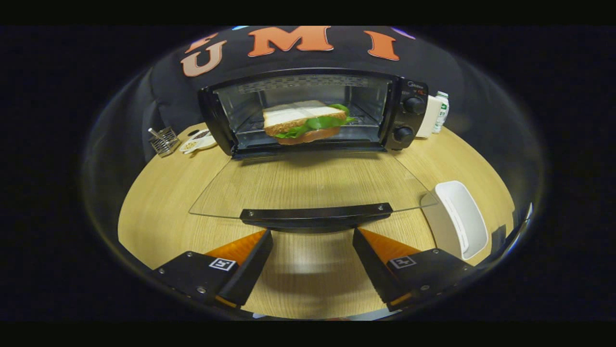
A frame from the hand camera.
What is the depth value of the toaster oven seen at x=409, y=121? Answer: ~0.211 metres.
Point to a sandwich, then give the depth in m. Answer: x=306, y=121, 0.215 metres
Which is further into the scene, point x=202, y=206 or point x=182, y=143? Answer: Point x=182, y=143.
